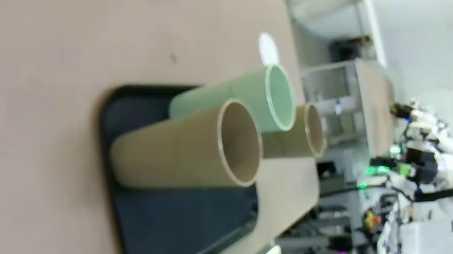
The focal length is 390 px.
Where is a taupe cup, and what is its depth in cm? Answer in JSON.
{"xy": [210, 148], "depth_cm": 35.0}
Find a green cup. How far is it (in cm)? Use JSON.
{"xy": [264, 90], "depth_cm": 44.8}
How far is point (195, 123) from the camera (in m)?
0.365
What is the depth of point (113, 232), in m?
0.429
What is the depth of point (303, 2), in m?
3.566
